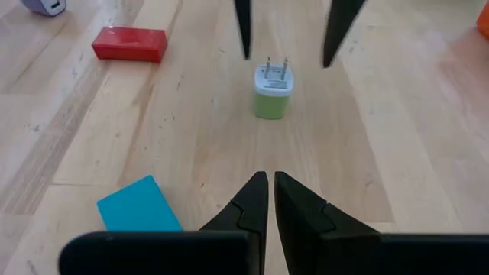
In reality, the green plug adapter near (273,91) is 29 mm wide.
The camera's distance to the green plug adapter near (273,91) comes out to 189 mm.
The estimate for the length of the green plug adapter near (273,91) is 46 mm.
